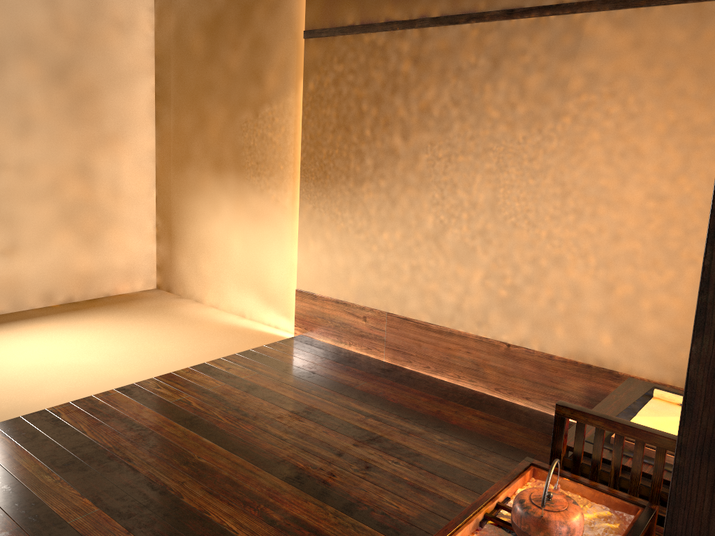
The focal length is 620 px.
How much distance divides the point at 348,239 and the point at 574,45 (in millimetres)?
1765

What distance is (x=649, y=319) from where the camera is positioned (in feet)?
9.45

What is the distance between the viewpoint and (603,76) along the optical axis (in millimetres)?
2900

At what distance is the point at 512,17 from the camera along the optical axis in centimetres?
314

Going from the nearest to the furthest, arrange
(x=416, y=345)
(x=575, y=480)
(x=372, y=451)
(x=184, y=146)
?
(x=575, y=480) → (x=372, y=451) → (x=416, y=345) → (x=184, y=146)

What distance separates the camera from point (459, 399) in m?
3.36

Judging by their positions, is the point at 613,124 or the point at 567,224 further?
the point at 567,224

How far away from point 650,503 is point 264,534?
4.11 ft

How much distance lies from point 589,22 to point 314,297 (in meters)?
2.37

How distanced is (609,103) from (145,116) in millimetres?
3768

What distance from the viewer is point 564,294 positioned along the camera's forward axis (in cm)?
313

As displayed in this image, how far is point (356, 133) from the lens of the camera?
3871mm

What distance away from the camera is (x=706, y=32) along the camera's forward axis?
103 inches

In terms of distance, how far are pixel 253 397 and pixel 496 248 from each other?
1514mm

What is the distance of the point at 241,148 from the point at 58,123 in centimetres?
139

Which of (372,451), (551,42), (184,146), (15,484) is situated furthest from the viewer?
(184,146)

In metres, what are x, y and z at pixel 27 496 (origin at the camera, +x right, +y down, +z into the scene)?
(-1.22, 0.91, 2.28)

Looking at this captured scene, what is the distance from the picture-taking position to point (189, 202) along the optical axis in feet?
16.7

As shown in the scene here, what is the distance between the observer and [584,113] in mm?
2974

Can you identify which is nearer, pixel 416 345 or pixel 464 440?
pixel 464 440

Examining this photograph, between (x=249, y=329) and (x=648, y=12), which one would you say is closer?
(x=648, y=12)

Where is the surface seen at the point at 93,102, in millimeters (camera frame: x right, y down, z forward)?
(-2059, -1150, 4835)

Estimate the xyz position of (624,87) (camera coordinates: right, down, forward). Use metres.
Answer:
(1.23, -0.75, 2.85)
